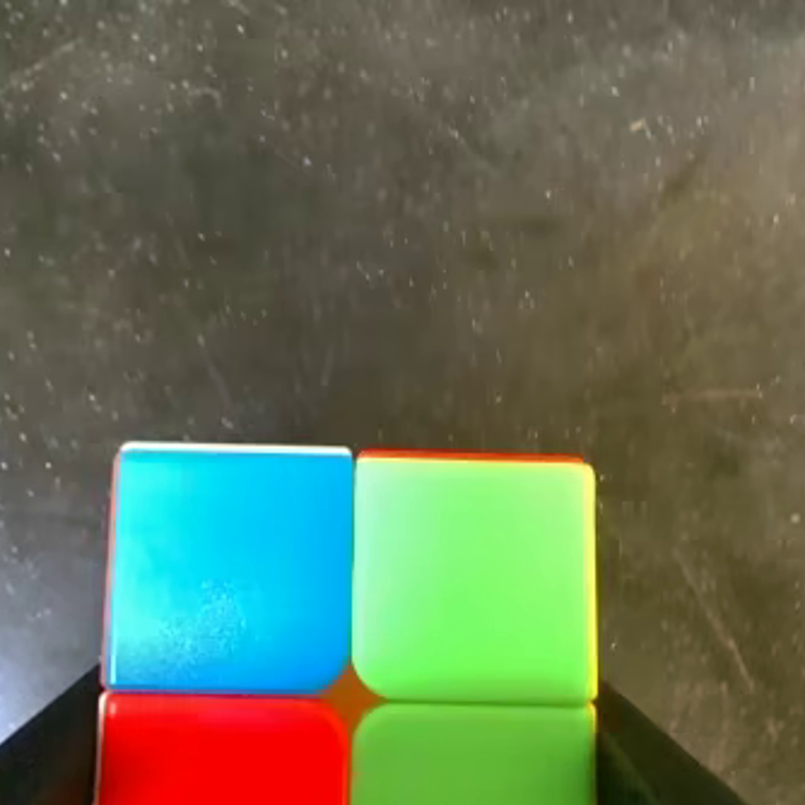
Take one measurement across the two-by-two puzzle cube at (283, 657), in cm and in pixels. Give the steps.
True size ~ 4.8 cm
Opposite edges: (105, 655), (594, 661)
Size in pixels = sqrt((594 - 105)**2 + (661 - 655)**2) = 489 px
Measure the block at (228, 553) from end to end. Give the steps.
True size ~ 2.4 cm
Opposite edges: (226, 693), (231, 448)
Size in pixels = sqrt((231 - 226)**2 + (693 - 448)**2) = 245 px
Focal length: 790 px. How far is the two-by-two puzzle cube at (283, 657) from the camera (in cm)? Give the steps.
Distance from the camera = focal length * true size / size in pixels = 790 * 4.8 / 489 = 7.8 cm
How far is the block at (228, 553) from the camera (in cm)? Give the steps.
Distance from the camera = focal length * true size / size in pixels = 790 * 2.4 / 245 = 7.7 cm
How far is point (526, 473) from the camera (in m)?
0.081
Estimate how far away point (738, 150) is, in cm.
18.8
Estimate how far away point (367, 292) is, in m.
0.168
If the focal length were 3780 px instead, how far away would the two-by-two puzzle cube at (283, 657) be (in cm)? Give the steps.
Distance from the camera = focal length * true size / size in pixels = 3780 * 4.8 / 489 = 37.1 cm
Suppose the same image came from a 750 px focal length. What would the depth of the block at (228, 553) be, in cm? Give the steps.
Distance from the camera = focal length * true size / size in pixels = 750 * 2.4 / 245 = 7.3 cm
